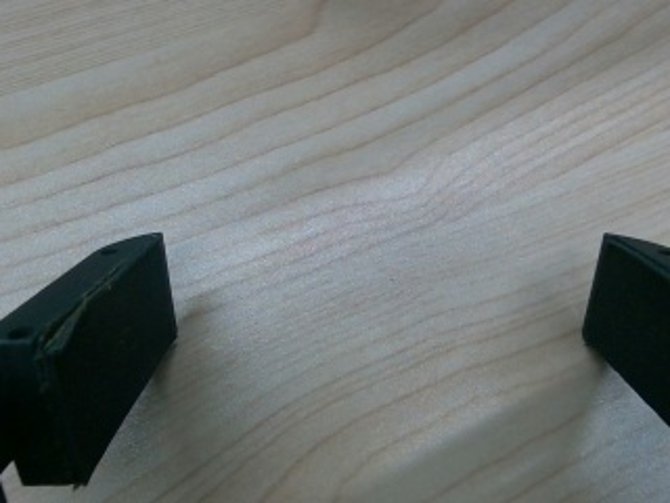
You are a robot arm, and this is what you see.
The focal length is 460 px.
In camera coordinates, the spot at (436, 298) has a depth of 13.1 cm.
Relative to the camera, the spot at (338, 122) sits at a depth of 15.4 cm.
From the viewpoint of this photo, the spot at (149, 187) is 14.5 cm away.
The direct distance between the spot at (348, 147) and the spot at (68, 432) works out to 11.2 cm.
